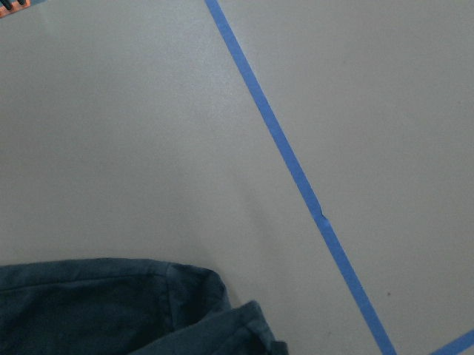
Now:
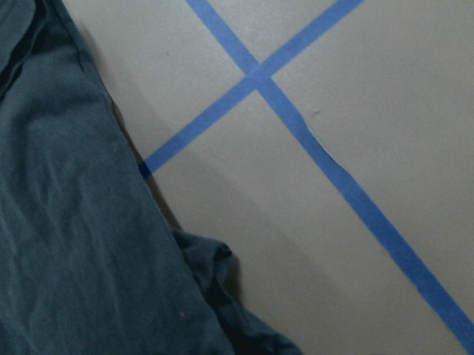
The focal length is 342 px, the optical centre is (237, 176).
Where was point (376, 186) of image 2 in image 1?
out of view
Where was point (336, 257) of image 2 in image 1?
out of view
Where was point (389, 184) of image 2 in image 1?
out of view
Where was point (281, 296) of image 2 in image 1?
out of view
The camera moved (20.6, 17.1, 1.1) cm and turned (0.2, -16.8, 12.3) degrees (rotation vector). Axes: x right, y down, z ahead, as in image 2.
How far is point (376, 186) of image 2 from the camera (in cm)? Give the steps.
In image 1: out of view, so can't triangulate
Depth by eye ≈ 16.7 cm
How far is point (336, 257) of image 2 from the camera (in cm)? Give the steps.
In image 1: out of view, so can't triangulate
Depth by eye ≈ 16.7 cm
